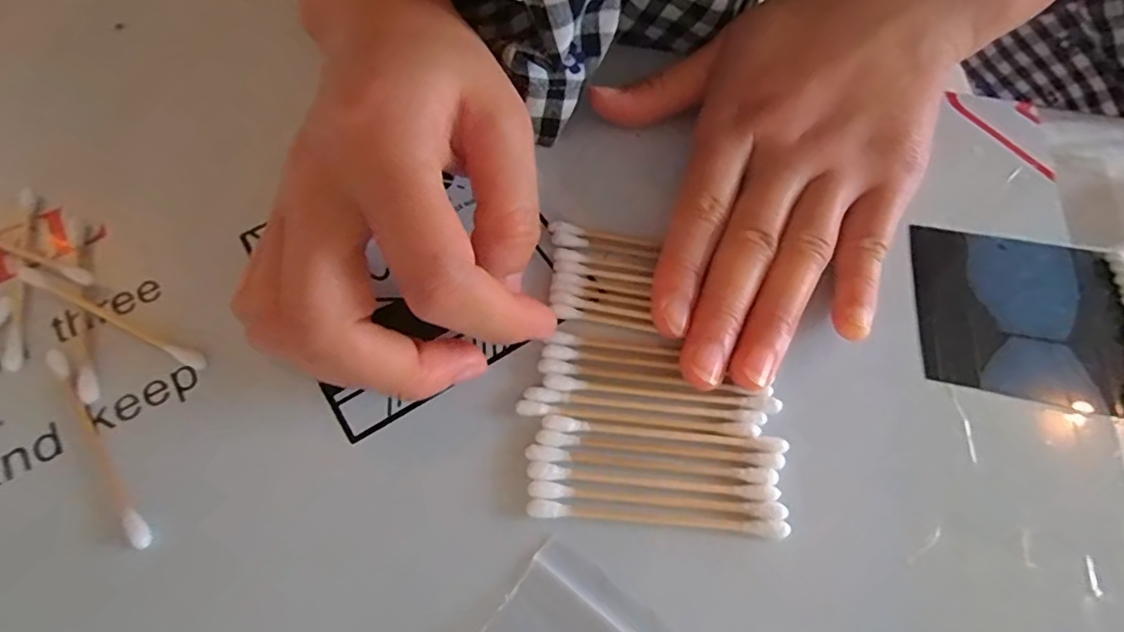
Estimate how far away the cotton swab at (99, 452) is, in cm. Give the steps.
Edge pixels: (49, 350), (145, 548)
Physical span ≈ 6.3 cm
Span in the image = √((145 − 49)² + (548 − 350)²) = 220 px
Focal length ≈ 560 px
Depth = focal length × physical span / span in the image = 560 × 6.3 / 220 = 16.0 cm
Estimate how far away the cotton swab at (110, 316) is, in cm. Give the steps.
Edge pixels: (18, 268), (206, 366)
Physical span ≈ 6.8 cm
Span in the image = √((206 − 18)² + (366 − 268)²) = 212 px
Depth = focal length × physical span / span in the image = 560 × 6.8 / 212 = 18.0 cm
